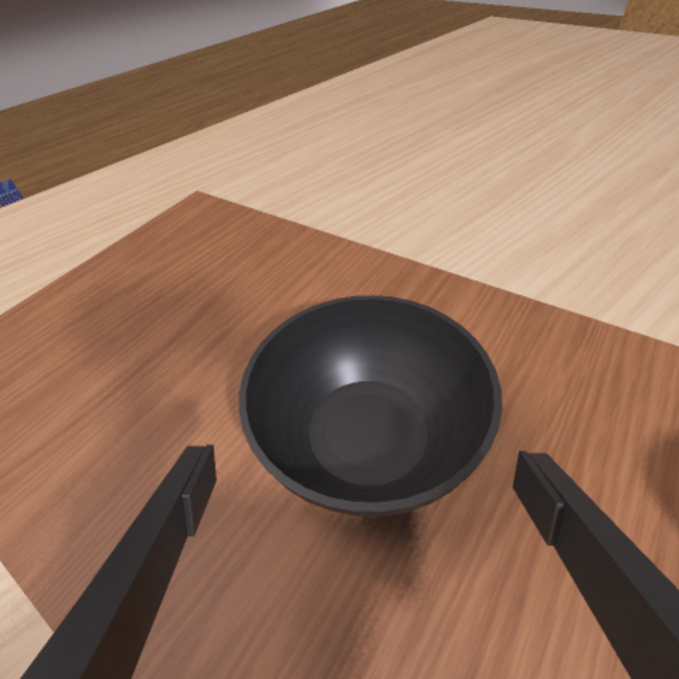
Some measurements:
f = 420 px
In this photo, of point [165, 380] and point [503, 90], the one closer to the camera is point [165, 380].
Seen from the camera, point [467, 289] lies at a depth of 27 cm.
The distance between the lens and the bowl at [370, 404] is 21 cm.
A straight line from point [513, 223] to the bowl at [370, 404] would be 19 cm long.
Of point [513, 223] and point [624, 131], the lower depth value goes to point [513, 223].
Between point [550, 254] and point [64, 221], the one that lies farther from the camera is point [64, 221].
